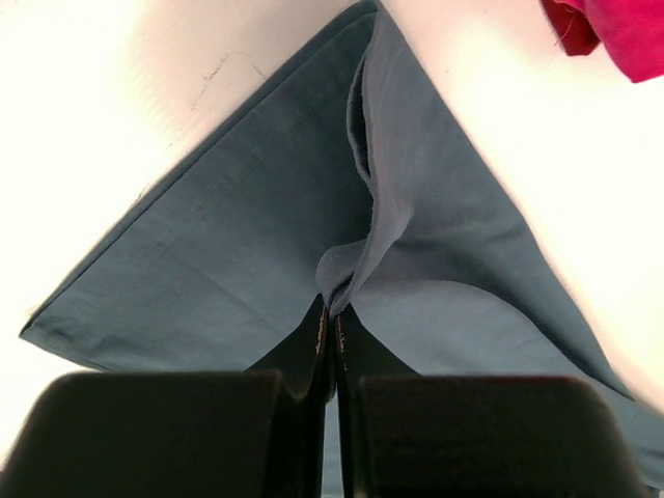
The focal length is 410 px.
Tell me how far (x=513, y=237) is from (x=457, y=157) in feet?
0.241

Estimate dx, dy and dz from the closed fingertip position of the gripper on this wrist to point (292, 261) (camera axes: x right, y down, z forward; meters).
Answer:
(-0.025, -0.012, 0.098)

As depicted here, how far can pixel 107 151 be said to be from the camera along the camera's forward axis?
200mm

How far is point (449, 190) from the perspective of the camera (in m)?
0.246

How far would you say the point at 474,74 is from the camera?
0.715 ft

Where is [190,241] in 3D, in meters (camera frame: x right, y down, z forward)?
(-0.082, -0.006, 0.229)

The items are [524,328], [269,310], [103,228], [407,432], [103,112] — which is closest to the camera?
[407,432]

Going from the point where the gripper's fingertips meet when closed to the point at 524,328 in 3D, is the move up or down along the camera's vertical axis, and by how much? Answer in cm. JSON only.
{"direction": "down", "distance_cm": 4.1}

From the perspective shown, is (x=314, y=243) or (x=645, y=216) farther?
(x=645, y=216)

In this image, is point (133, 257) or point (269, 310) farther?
point (269, 310)

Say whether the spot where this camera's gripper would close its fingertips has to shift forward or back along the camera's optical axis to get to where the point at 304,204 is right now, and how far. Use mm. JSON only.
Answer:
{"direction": "forward", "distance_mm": 82}

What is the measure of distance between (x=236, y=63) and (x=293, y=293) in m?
0.134

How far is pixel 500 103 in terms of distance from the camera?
228mm

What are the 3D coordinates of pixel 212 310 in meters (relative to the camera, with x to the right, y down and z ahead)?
(-0.078, 0.037, 0.255)

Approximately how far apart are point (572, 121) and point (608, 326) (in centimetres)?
18.6

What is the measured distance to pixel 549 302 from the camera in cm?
30.4

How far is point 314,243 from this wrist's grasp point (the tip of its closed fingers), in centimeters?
9.7

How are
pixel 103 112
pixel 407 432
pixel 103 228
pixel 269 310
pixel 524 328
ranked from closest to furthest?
pixel 407 432 < pixel 103 112 < pixel 103 228 < pixel 269 310 < pixel 524 328

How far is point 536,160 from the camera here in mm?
249

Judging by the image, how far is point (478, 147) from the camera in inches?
9.37

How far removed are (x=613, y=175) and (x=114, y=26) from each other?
0.984ft

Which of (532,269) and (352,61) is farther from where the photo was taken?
(532,269)

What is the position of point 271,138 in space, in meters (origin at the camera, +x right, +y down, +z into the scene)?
(-0.034, -0.060, 0.212)

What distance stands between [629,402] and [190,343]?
397 millimetres

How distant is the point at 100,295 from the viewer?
233 millimetres

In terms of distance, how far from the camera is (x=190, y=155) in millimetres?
208
